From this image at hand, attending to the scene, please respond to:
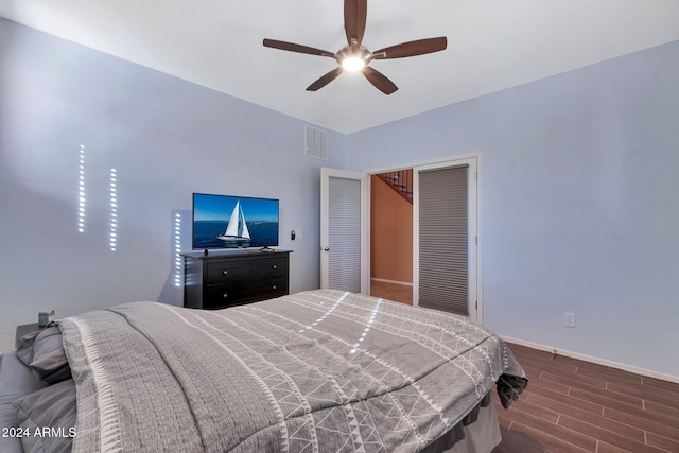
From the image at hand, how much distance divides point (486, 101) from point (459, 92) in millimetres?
330

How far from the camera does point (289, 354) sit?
105cm

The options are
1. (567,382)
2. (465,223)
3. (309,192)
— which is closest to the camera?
(567,382)

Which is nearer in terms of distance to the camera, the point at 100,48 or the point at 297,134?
the point at 100,48

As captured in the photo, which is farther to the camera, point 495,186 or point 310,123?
point 310,123

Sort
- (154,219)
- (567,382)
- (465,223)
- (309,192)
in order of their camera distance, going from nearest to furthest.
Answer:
(567,382) < (154,219) < (465,223) < (309,192)

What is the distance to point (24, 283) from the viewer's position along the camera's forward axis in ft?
7.27

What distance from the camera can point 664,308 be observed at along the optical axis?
233 cm

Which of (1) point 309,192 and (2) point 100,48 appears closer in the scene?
(2) point 100,48

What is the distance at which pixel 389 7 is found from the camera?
1.99 meters

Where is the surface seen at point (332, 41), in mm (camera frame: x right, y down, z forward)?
(-57, -1538, 2377)

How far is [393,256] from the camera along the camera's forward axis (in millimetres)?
6086

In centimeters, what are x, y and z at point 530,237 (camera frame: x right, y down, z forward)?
(199, 11, 297)

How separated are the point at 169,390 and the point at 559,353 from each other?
338 centimetres

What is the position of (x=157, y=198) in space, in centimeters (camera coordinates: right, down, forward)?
(-180, -27, 283)

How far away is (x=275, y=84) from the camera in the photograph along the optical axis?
122 inches

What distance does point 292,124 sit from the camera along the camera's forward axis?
13.0 feet

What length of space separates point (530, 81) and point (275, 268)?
3363mm

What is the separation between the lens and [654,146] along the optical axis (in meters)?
2.39

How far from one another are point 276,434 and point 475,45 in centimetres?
295

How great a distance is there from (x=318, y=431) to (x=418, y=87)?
3287 millimetres

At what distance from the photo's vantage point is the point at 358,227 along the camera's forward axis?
4441 millimetres

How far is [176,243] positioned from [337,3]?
2.60 m
